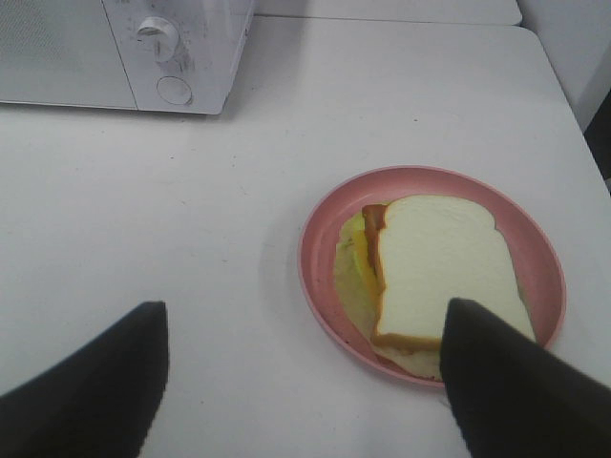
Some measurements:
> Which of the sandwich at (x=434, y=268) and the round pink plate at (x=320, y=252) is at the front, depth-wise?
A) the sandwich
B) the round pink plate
A)
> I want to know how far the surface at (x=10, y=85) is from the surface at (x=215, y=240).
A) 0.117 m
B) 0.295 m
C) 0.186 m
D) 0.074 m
B)
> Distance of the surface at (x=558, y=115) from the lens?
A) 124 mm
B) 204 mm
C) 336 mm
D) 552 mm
D)
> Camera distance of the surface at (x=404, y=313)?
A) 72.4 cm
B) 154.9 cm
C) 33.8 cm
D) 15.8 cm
C)
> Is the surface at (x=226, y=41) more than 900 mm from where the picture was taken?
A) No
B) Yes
A)
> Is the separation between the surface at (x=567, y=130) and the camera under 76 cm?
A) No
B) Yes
B)
